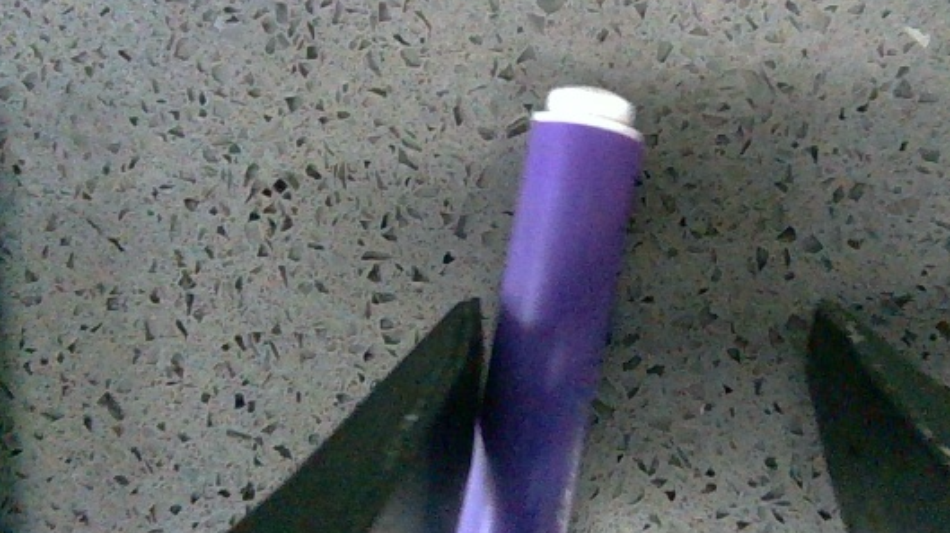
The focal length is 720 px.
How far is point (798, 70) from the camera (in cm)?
10.4
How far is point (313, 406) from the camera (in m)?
0.107
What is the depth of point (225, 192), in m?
0.111
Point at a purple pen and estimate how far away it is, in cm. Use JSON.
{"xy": [582, 162], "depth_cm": 9.0}
